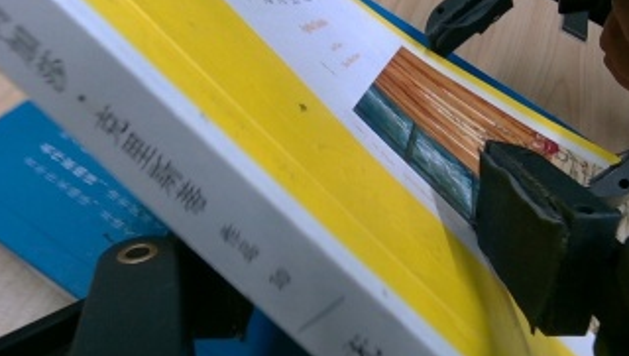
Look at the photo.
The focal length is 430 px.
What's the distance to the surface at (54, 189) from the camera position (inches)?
Around 4.9 inches.
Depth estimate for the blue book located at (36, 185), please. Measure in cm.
Roughly 12.3 centimetres.
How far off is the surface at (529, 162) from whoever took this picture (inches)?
About 3.4 inches.
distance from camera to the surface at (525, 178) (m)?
Close to 0.082 metres.
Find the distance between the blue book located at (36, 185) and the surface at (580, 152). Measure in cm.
18.4 centimetres or so.
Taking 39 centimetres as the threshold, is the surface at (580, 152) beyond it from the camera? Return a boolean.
False
